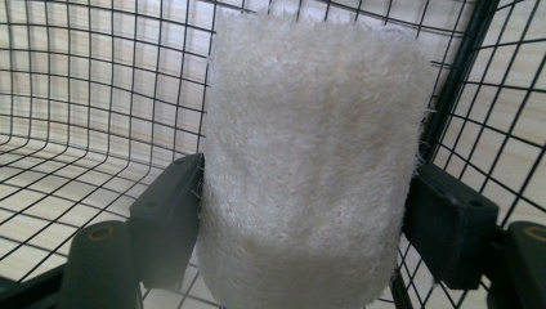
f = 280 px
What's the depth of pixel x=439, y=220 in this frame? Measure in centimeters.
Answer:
Pixel x=439, y=220 sits about 7 centimeters away.
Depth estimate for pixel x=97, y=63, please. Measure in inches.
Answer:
About 6 inches from the camera.
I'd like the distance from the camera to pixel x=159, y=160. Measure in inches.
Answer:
6 inches.
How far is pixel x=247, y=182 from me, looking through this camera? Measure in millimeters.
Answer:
About 67 millimeters from the camera.
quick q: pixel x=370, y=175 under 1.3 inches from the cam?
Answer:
nope
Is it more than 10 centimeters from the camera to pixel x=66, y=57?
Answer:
yep
